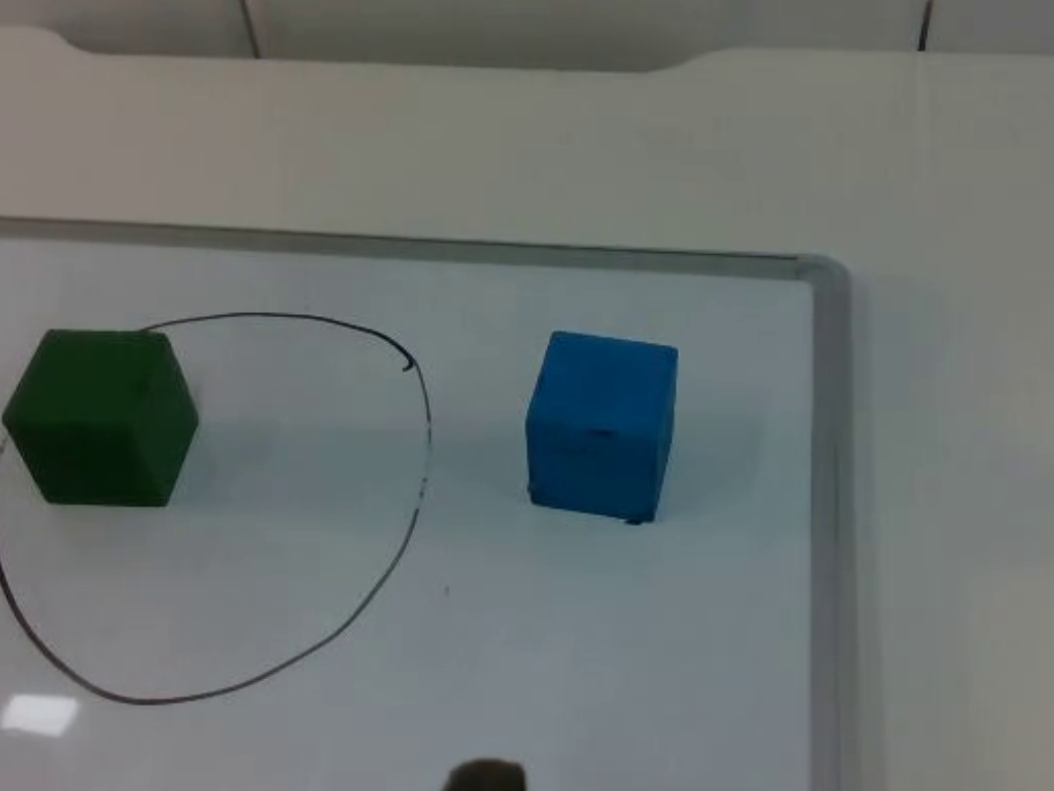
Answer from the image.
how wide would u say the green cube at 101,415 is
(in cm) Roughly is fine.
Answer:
8 cm
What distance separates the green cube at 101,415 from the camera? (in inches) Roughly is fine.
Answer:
18 in
